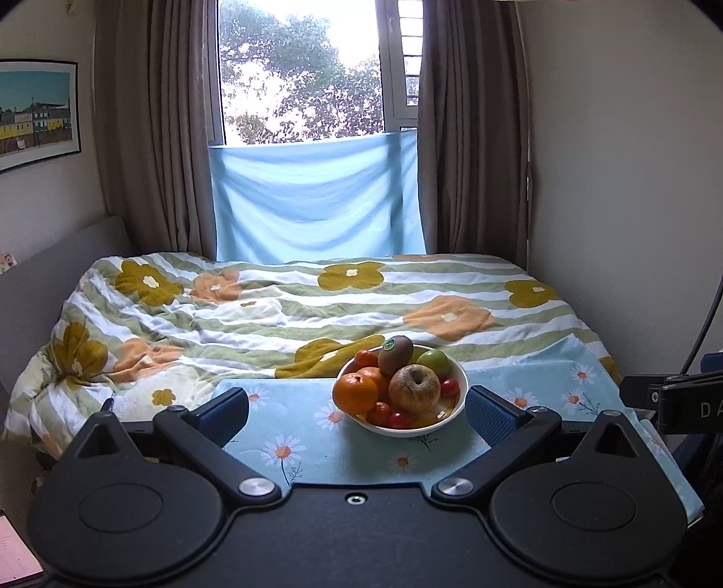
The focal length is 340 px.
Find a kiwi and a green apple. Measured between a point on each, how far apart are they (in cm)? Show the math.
Kiwi: pixel (395, 354), depth ~ 47.6 cm
Green apple: pixel (435, 360), depth ~ 50.4 cm
Gap in the image plane ~ 6.7 cm
Depth gap = 50.4 - 47.6 = 2.8 cm
Straight-line distance = sqrt(gap in the image plane**2 + depth gap**2) = sqrt(6.7**2 + 2.8**2) = 7.3 cm
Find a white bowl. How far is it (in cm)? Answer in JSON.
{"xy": [443, 407], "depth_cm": 46.8}
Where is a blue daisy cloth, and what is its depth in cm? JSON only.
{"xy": [294, 435], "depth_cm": 44.7}
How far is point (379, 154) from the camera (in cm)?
156.5
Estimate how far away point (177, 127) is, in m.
1.273
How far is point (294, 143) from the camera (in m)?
1.530
